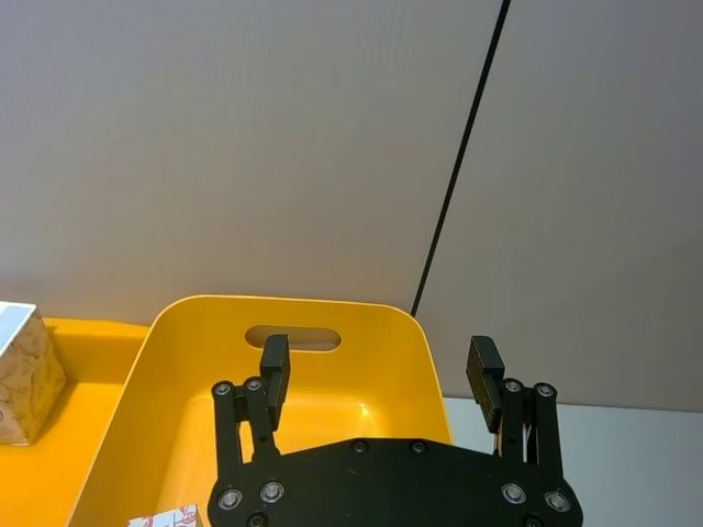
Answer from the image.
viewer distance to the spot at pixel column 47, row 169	27 cm.
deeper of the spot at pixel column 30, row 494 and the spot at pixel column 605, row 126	The spot at pixel column 30, row 494.
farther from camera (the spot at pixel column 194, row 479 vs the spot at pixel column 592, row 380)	The spot at pixel column 592, row 380.
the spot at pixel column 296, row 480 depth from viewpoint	11 cm.
